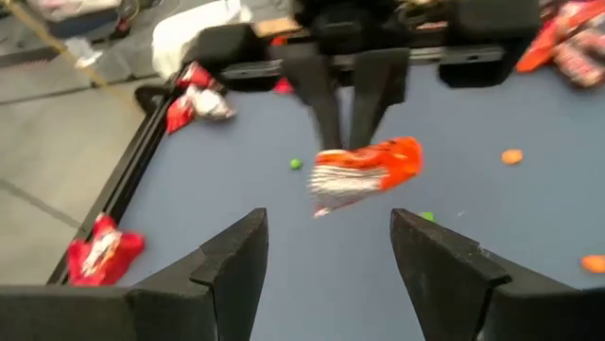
To bring the orange candy wrapper located at <355, 174> to the red candy located at <99, 259>, should the robot move it toward the left or the right side of the image? Answer: left
which way does the orange candy wrapper located at <355, 174> move in the image to get to the red candy located at <99, 259>, up or down? Answer: down
Is the orange candy wrapper located at <355, 174> too big across to fit between gripper fingers set to 4.5cm? Answer: no
i need to know: does the orange candy wrapper located at <355, 174> go farther from the camera or closer to the camera when it's moved to the red candy located at <99, 259>? Answer: farther
